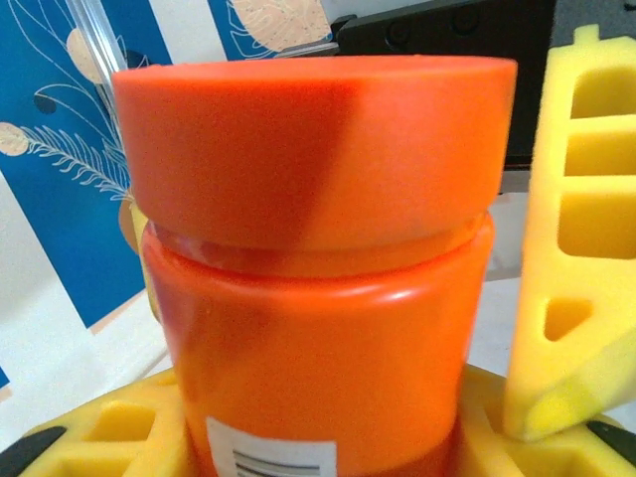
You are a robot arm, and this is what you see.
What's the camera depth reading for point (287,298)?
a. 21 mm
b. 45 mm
b
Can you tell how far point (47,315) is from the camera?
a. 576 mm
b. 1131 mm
a
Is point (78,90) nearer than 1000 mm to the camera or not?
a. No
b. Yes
b
